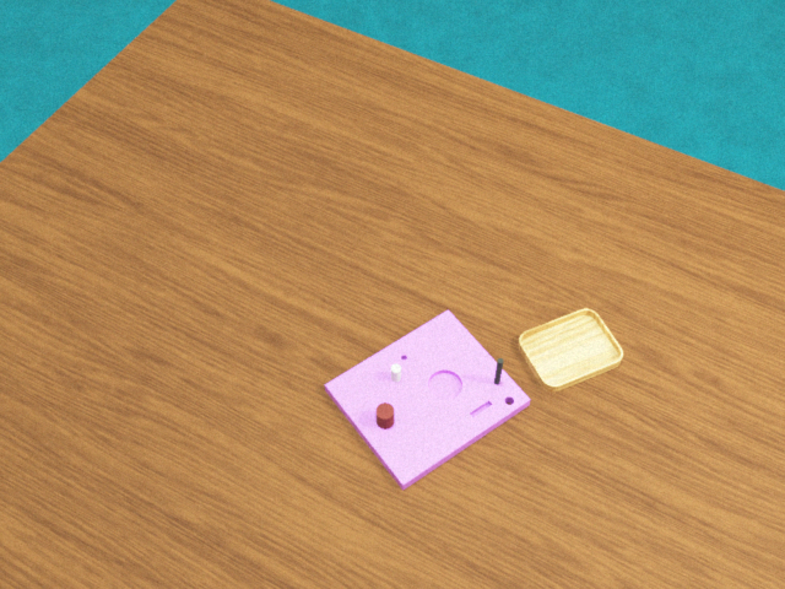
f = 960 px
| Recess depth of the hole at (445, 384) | 0.5cm |
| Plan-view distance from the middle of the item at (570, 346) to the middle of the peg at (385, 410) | 18.3cm |
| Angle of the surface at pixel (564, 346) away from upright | 90° |
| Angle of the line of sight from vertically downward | 36° |
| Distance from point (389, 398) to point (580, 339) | 18.7cm |
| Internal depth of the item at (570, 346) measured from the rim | 0.8cm |
